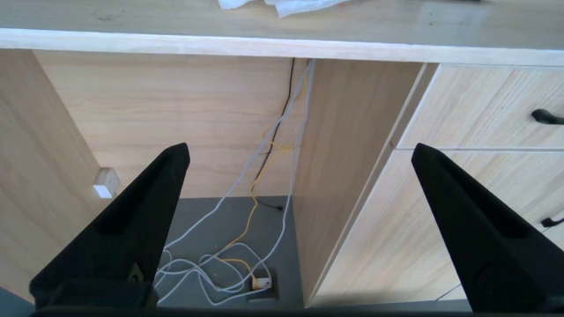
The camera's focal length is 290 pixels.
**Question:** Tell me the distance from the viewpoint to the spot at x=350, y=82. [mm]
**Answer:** 590 mm.

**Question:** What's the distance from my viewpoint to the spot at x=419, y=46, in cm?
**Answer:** 29.9 cm.

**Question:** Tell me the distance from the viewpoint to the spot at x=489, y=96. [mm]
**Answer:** 359 mm.

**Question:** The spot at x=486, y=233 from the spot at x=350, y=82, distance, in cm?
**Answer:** 54.4 cm.

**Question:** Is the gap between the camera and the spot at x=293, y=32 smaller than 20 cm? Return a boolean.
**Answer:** False

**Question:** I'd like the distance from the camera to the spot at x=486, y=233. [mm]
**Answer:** 86 mm.

